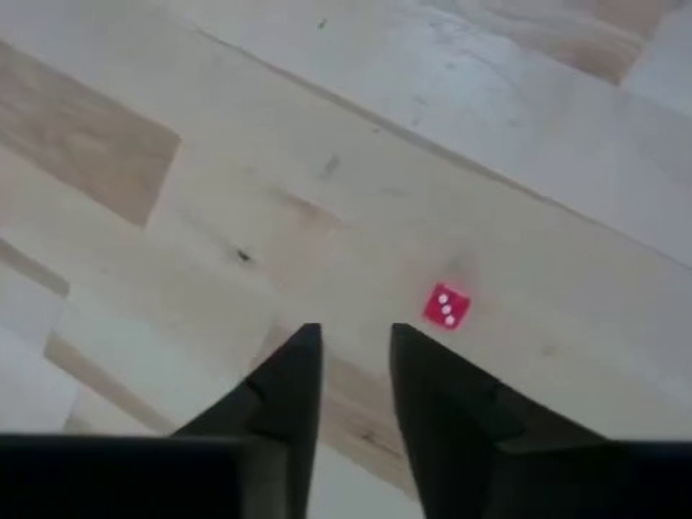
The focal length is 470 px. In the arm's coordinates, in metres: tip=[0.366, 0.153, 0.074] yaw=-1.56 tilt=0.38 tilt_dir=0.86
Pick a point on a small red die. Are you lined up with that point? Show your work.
Small red die: at (447, 304)
Where the gripper would land: (398, 283)
Offset right in the image ~ 0.019 m
Offset up in the image ~ -0.004 m
Image right, in the arm's axes = (cos(yaw), sin(yaw)) = (cos(-1.56), sin(-1.56)) = (0.011, -1.000)
Image up, in the arm's axes = (-sin(yaw), cos(yaw)) = (1.000, 0.011)
Move = offset right * image right + offset up * image up = 0.019 * (0.011, -1.000) + (-0.004) * (1.000, 0.011) = (-0.004, -0.019) m
New position = tip + move = (0.366, 0.153) + (-0.004, -0.019) = (0.362, 0.134) m
Length of the move = sqrt((-0.004)**2 + (-0.019)**2) = 0.019 m
Lined up (within 0.02 m)? 0.019 < 0.02, so yes
